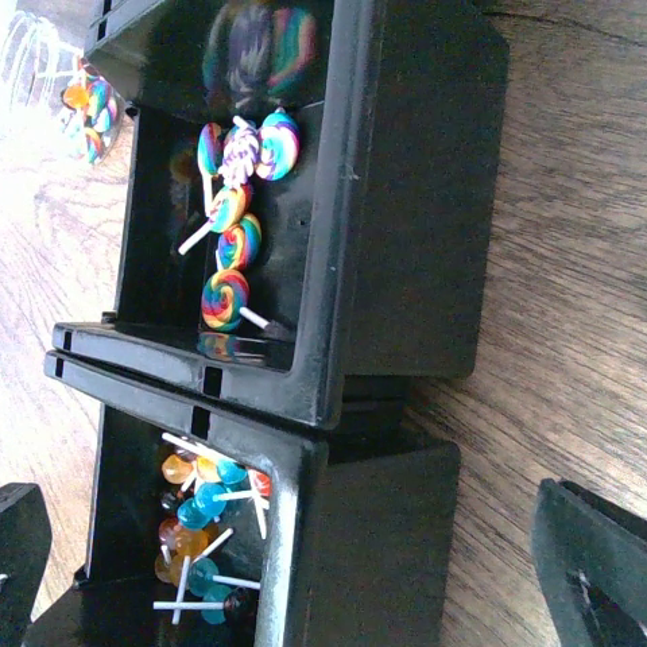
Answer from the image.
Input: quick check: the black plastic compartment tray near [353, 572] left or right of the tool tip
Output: right
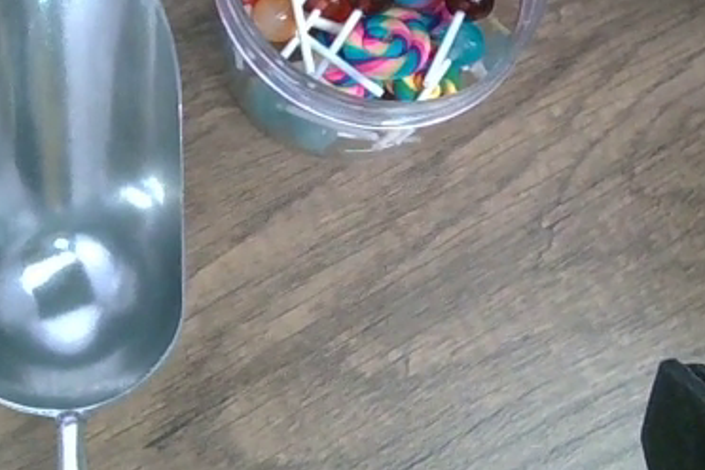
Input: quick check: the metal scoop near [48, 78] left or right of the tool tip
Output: left
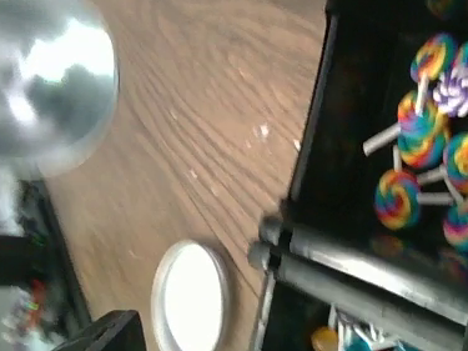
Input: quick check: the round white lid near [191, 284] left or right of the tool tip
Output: left
